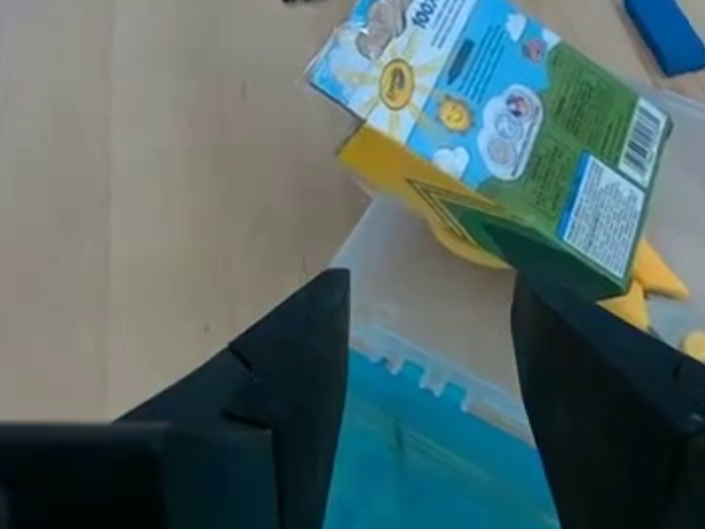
> If the gripper moves 0.2m in the direction it points, is it still short of the yellow-handled scissors at (653, 283), or not?
No
> Along the direction of approach, how far does the blue lid at (409, 413) lie ahead of the tips? [m]
0.075m
> How far must I translate sideways so my jaws align with the yellow-handled scissors at (653, 283)? [m]
Right: 0.089m
